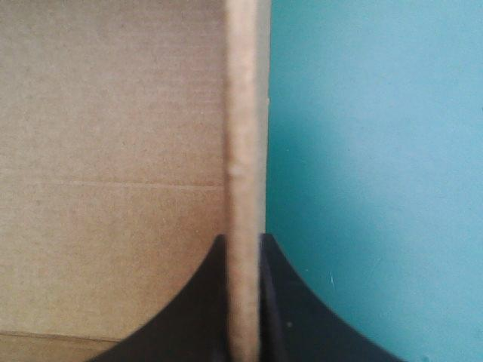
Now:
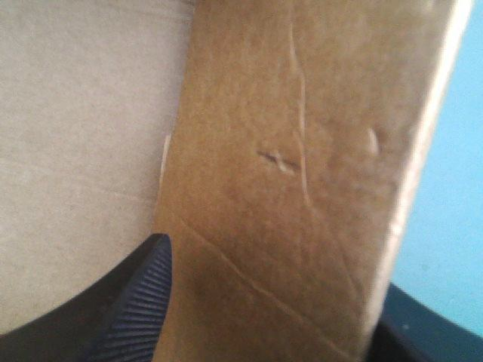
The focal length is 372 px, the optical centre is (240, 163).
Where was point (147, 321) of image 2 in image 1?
on the gripper
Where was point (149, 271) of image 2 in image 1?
on the gripper
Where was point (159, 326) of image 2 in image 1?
on the gripper
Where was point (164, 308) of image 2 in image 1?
on the gripper
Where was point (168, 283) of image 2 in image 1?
on the gripper
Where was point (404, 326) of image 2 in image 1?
on the gripper
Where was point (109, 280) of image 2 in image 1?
on the gripper
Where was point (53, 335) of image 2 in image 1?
on the gripper
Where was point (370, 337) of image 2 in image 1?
on the gripper
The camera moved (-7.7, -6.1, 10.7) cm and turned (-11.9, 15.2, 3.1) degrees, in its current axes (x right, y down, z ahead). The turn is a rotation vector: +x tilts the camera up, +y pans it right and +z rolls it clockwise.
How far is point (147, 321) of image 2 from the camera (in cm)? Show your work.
Same point in image 1: it moves with the camera, so can't triangulate
Depth by eye ≈ 9.7 cm
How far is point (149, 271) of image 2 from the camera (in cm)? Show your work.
Same point in image 1: it moves with the camera, so can't triangulate
Depth by eye ≈ 9.6 cm
